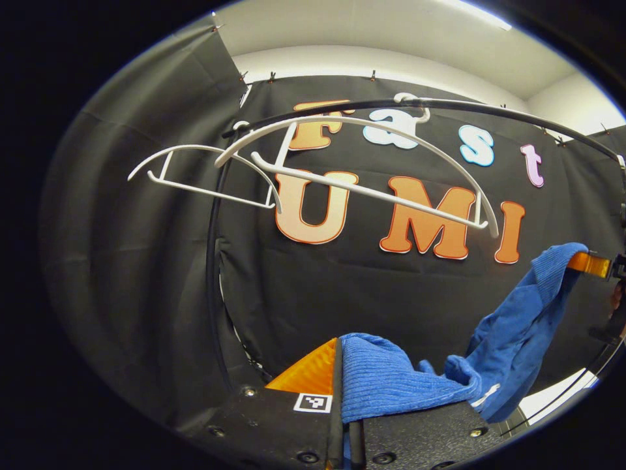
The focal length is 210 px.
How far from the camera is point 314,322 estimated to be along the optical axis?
767 millimetres

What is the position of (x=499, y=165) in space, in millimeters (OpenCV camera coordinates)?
(764, -348, 562)

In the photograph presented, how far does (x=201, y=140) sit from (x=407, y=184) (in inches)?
32.65

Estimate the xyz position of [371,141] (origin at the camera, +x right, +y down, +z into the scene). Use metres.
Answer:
(0.210, -0.408, 0.703)

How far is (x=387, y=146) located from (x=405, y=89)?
1.451ft

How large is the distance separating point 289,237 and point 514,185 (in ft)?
3.250

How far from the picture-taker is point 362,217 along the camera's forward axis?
0.712 m

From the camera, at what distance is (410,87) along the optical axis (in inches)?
26.98

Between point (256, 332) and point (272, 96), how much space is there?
1312 millimetres

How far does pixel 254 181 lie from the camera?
2.780 ft

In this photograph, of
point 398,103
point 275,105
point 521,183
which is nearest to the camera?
point 398,103

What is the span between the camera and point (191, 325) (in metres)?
0.655

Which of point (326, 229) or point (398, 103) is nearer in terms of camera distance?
point (398, 103)

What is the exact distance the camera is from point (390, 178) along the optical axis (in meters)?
0.682

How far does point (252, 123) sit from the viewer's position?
358 millimetres

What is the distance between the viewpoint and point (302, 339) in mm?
789

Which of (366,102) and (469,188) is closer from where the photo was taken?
(366,102)

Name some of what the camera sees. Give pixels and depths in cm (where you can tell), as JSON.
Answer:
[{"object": "blue garment", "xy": [505, 333]}, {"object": "black rail", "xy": [453, 106], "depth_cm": 18.2}]
